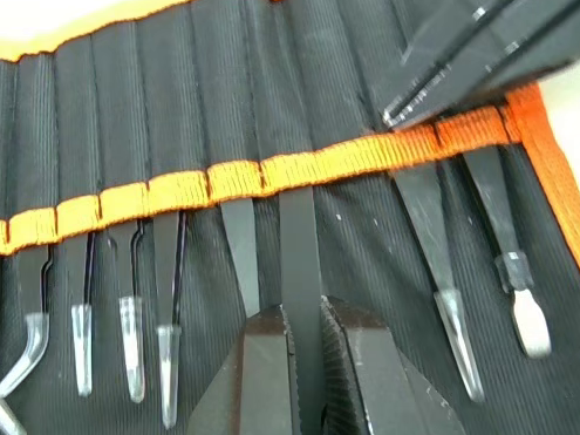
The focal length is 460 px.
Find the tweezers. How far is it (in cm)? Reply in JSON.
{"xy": [448, 287], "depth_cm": 10.7}
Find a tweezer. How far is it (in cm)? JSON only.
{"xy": [297, 240], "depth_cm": 11.7}
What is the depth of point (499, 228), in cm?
10.9
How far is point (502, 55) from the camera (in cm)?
9.7
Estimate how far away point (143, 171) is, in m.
0.13
